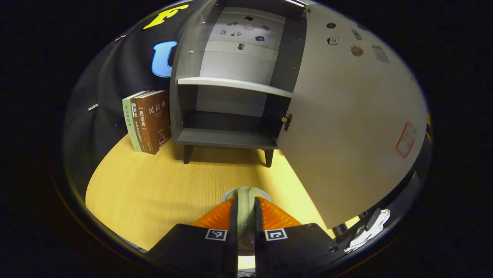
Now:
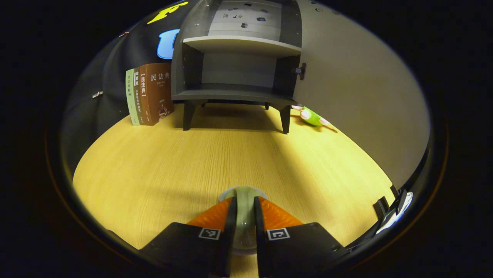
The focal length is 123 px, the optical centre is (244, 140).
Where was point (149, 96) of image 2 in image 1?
[149, 129]
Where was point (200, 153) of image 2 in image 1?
[202, 188]
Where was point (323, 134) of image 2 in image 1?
hidden
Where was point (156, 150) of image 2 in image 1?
[166, 184]
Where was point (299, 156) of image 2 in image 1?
[276, 189]
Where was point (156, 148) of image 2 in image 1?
[165, 182]
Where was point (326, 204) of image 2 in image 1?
hidden
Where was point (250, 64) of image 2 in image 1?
[243, 96]
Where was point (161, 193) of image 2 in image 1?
[180, 219]
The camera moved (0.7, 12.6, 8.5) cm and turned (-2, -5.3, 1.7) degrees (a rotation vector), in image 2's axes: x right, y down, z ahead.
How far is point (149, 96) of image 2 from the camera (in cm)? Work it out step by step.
Same point in image 1: (149, 129)
Lens distortion: too large to triangulate
Depth ~ 31.2 cm
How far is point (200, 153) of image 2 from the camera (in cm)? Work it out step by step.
Same point in image 1: (202, 188)
Lens distortion: too large to triangulate
Depth ~ 27.2 cm
